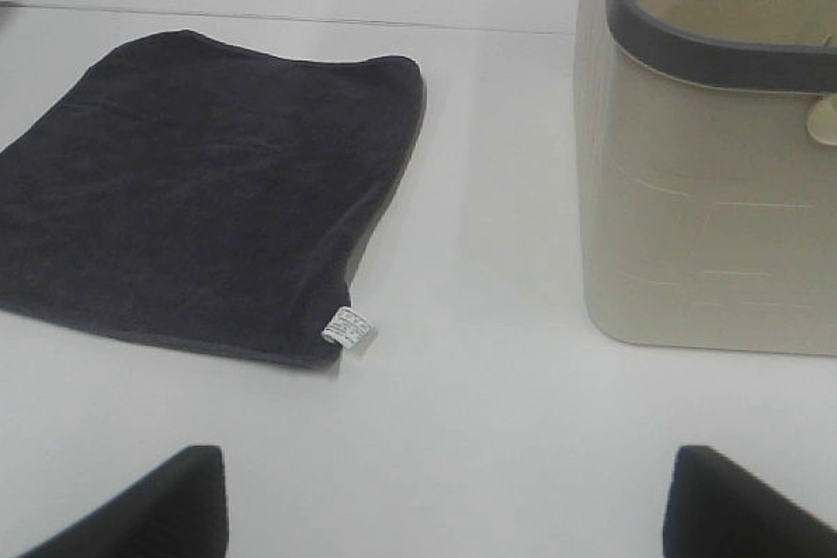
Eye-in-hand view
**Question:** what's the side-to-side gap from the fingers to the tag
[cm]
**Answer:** 5.3cm to the left, roughly.

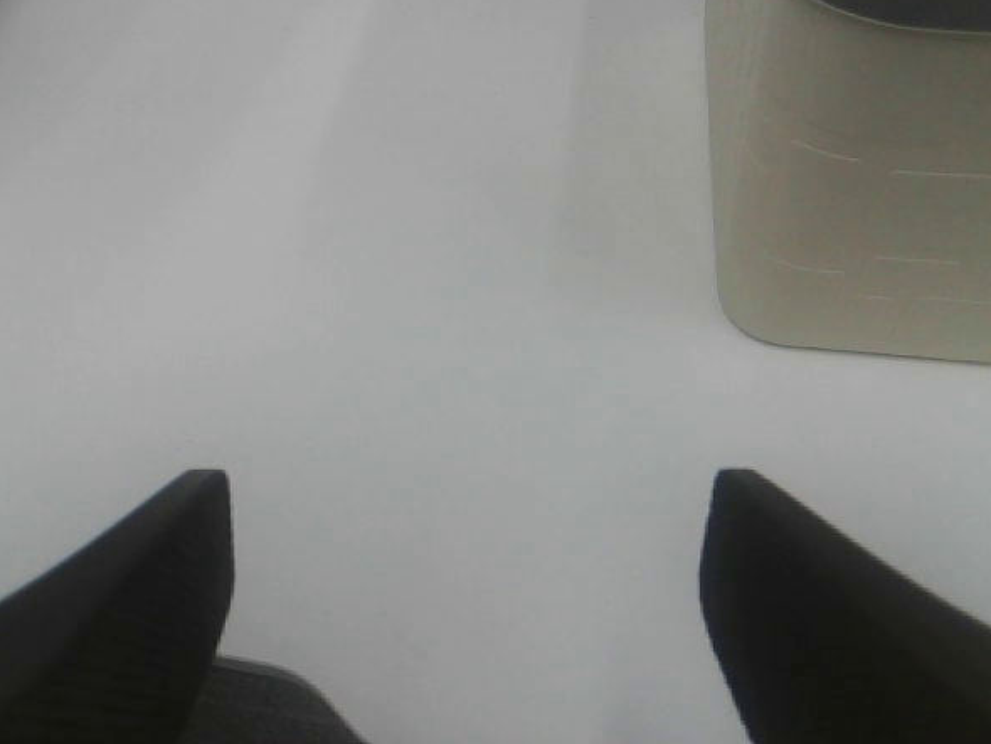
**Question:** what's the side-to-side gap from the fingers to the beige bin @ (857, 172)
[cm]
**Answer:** 15.3cm to the right, roughly.

